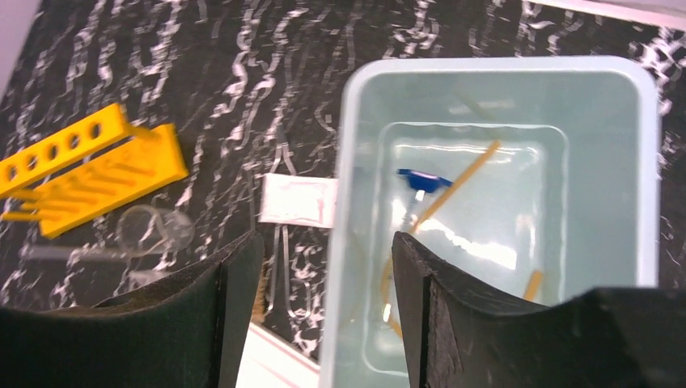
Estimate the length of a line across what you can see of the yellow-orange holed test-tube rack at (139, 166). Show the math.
Physical size ≈ 23.2 cm
Edges: (20, 199), (174, 129)
Apparent size = sqrt((174 - 20)^2 + (199 - 129)^2) = 169 px
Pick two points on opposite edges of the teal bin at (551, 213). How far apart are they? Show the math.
Physical size ≈ 21.1 cm
Edges: (335, 222), (657, 222)
Apparent size = 657 - 335 = 322 px
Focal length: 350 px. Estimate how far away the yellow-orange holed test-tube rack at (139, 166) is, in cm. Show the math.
Distance from the camera = focal length * physical size / apparent size = 350 * 23.2 / 169 = 48.0 cm
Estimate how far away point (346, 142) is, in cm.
27.2
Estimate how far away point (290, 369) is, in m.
0.396
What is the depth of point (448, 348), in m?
0.070
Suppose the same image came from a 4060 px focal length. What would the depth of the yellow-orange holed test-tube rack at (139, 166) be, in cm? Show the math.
Distance from the camera = focal length * physical size / apparent size = 4060 * 23.2 / 169 = 557.3 cm
